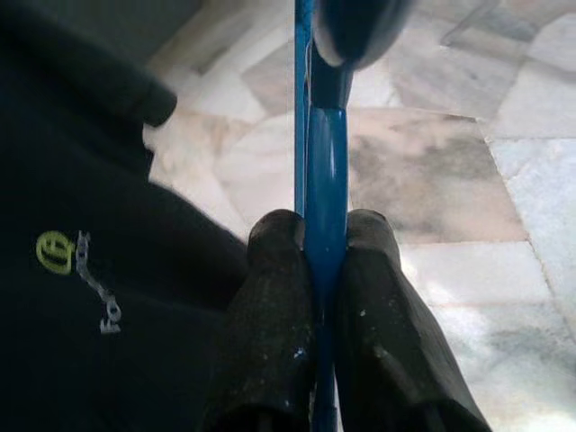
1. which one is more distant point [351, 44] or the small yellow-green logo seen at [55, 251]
The small yellow-green logo seen at [55, 251]
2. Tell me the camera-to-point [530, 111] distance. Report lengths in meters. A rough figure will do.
0.76 metres
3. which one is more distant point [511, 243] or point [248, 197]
Point [248, 197]
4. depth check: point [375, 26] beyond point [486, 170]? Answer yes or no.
No
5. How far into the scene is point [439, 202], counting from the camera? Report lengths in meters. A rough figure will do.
0.73 metres
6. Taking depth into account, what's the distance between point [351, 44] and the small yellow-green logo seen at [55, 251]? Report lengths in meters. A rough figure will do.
0.22 metres
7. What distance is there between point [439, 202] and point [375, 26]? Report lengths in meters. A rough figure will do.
0.74 metres
